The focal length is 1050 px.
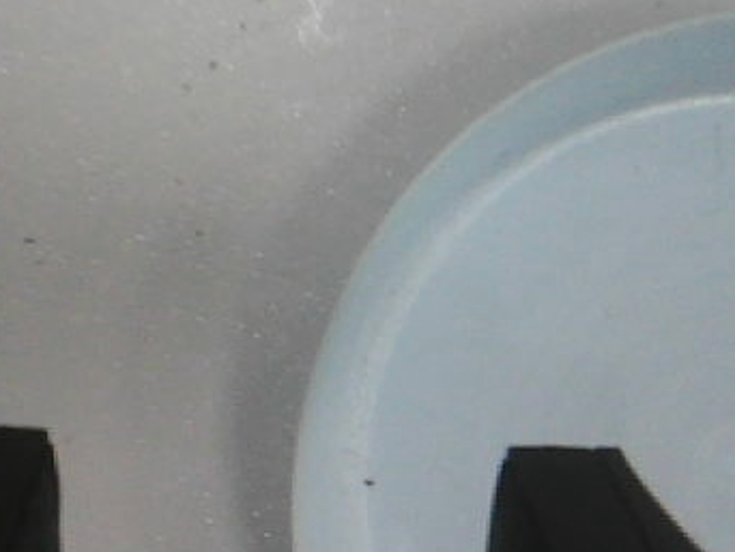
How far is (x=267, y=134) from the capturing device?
21.5 cm

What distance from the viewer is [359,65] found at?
0.714ft

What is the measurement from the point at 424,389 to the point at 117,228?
7.0 centimetres

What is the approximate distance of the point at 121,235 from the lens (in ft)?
0.694

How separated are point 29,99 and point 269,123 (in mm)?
50

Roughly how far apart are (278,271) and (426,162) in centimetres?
3.8

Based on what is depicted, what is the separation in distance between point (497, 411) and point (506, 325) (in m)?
0.017

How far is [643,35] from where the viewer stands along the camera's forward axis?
214 mm

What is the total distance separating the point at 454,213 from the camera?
8.49 inches

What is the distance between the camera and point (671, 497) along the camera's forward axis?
0.215 meters

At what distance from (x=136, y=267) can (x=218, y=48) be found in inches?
1.90

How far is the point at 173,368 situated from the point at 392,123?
6.7cm

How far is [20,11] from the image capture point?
0.702 feet

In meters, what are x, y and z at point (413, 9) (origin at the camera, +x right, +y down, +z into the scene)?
(0.009, -0.055, 0.219)

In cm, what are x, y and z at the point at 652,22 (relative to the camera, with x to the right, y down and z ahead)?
(5.8, -5.2, 22.2)

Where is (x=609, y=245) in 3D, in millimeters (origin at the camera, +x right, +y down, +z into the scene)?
(48, -6, 217)

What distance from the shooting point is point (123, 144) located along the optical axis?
21.3 cm

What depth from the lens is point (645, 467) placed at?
0.705 feet
